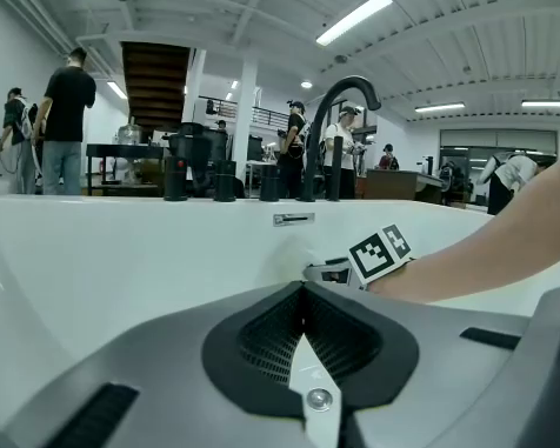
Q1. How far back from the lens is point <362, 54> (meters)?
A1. About 1.834 meters

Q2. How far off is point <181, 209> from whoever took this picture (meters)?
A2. About 0.305 meters

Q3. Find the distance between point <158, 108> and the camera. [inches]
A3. About 117.4 inches

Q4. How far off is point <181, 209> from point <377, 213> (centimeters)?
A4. About 56.1 centimeters

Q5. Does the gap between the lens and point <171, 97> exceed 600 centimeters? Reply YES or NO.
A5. NO

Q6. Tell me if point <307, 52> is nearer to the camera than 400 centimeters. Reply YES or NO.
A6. YES

